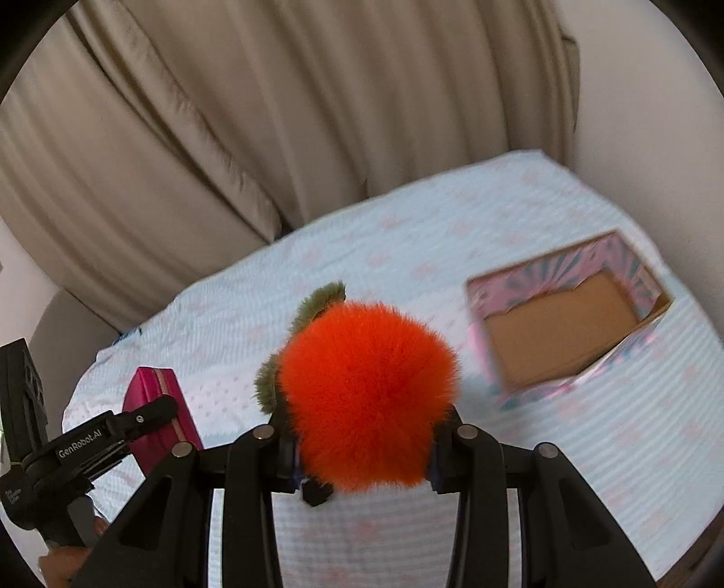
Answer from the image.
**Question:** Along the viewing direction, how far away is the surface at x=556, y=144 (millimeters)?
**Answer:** 642 millimeters

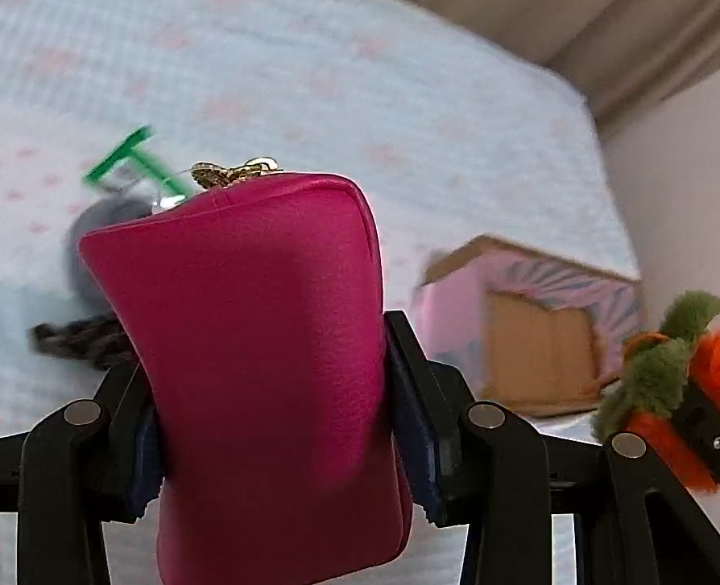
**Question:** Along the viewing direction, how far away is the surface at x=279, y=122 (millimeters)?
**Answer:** 518 millimeters

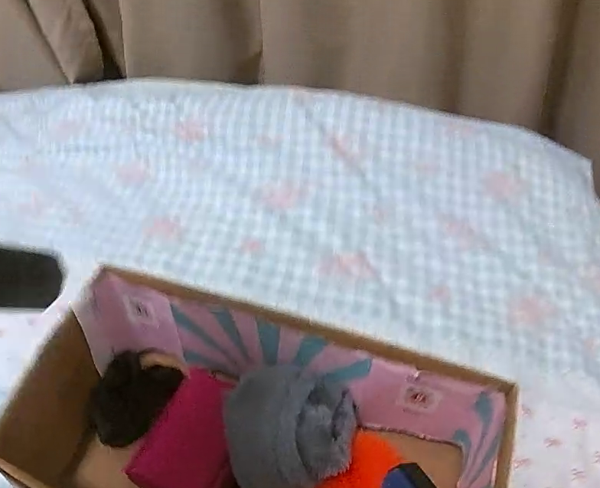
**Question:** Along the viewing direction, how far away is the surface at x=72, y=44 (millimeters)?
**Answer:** 751 millimeters

